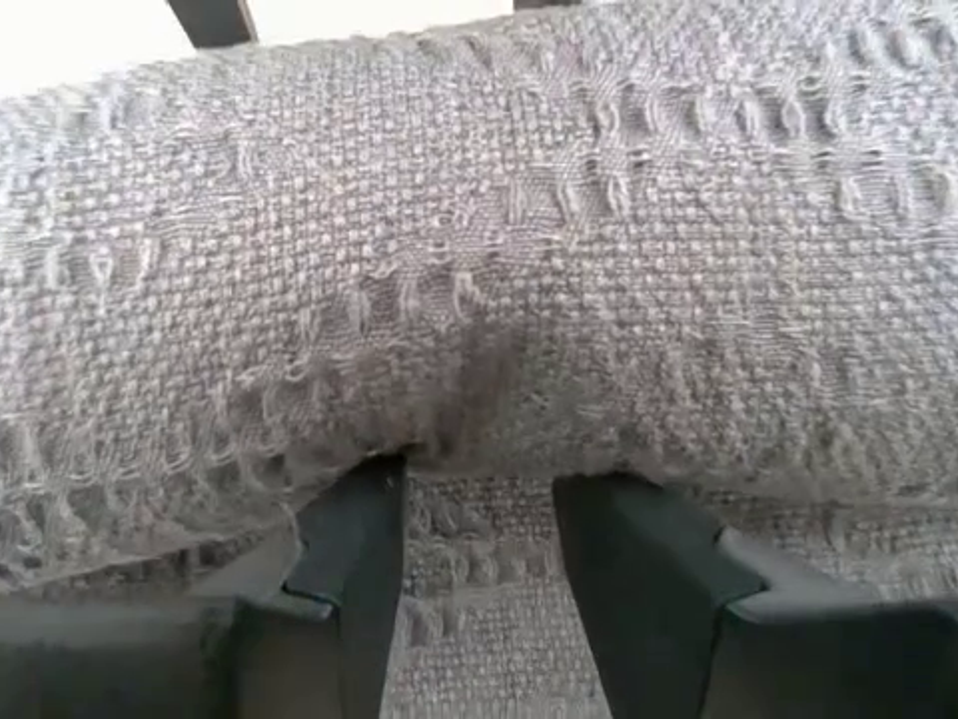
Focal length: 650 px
vertical error from the gripper axis to the cloth seen at (535, 246), wrist view (centimetres; use signs: + is up): +4.2
the cloth seen at (535, 246) lateral offset relative to the gripper (centimetres; use signs: + is right): +0.3
